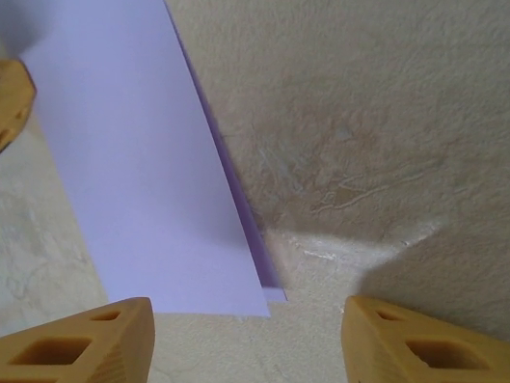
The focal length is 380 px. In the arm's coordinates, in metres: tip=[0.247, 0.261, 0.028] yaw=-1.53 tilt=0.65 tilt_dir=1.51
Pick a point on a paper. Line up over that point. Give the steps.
Paper: pixel (80, 13)
Where the gripper would land: (286, 278)
Offset right in the picture ~ -0.077 m
Offset up in the picture ~ 0.069 m
Picture right, in the arm's axes = (cos(yaw), sin(yaw)) = (cos(-1.53), sin(-1.53)) = (0.041, -0.999)
Picture up, in the arm's axes = (-sin(yaw), cos(yaw)) = (0.999, 0.041)
Move = offset right * picture right + offset up * picture up = -0.077 * (0.041, -0.999) + 0.069 * (0.999, 0.041) = (0.066, 0.080) m
Goal = tip + move = (0.247, 0.261) + (0.066, 0.080) = (0.313, 0.341) m
Distance to move = sqrt(0.066**2 + 0.080**2) = 0.104 m
Lined up before the move (within 0.02 m)? 0.104 >= 0.02, so no
